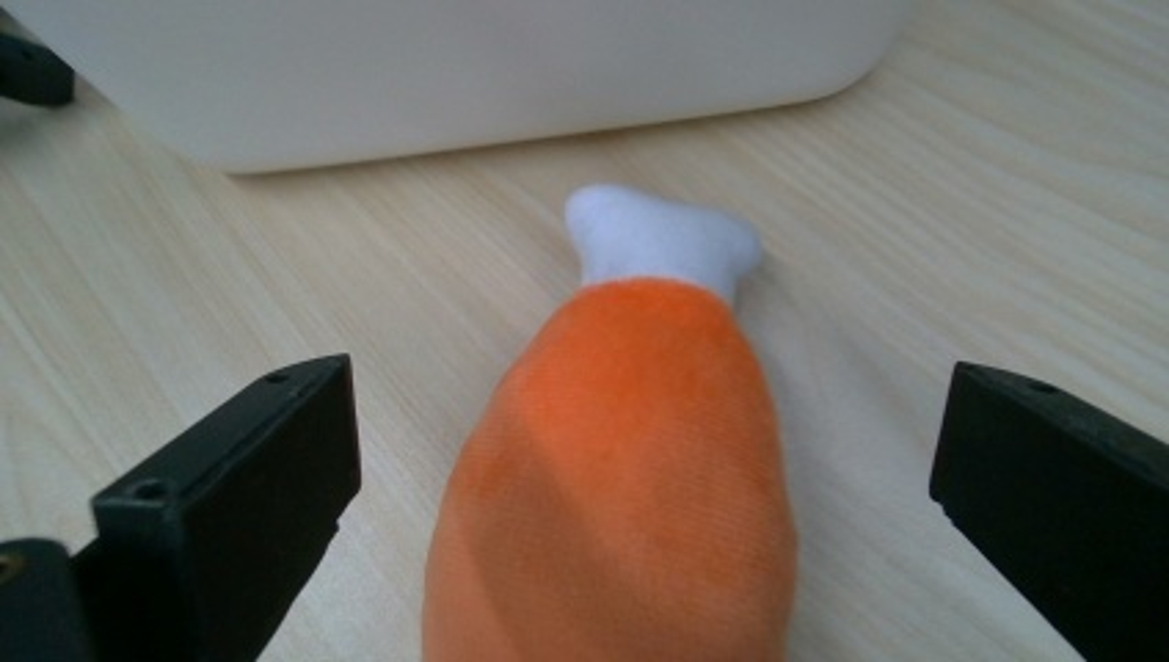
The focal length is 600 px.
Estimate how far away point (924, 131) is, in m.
0.195
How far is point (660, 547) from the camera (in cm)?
10.8
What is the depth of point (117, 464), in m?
0.169
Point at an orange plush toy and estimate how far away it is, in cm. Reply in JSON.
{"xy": [616, 544], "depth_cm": 10.7}
